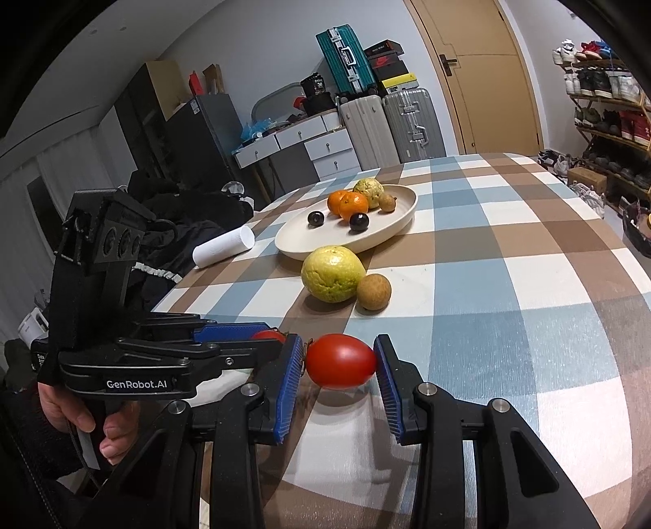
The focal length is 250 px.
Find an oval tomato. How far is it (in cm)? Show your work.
Location: (341, 361)
Edge pixels: (340, 333), (340, 389)
Apparent size = 389 - 333 = 56 px
Real size ~ 2.8 cm
Distance from the camera = focal length * real size / apparent size = 250 * 2.8 / 56 = 12.5 cm
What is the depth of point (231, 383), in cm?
18.4
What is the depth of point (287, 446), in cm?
12.6
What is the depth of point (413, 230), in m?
0.286
